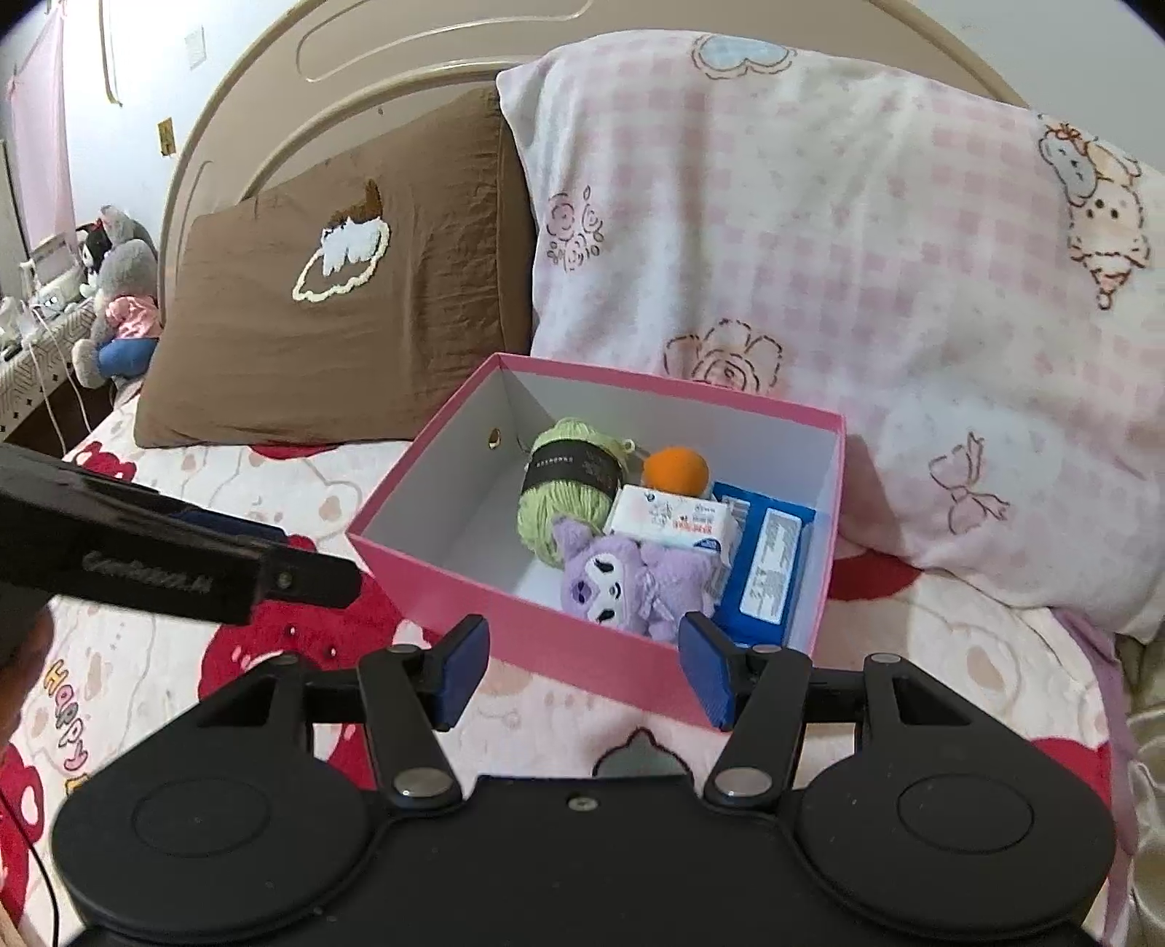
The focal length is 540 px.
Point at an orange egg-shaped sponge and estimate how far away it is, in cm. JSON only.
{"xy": [673, 468], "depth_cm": 39.3}
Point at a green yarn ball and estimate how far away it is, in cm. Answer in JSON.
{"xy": [560, 497], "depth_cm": 37.9}
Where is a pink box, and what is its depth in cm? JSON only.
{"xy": [435, 534], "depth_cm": 42.3}
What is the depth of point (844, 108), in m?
0.27
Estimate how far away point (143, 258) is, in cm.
88.0
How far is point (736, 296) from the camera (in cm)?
37.7
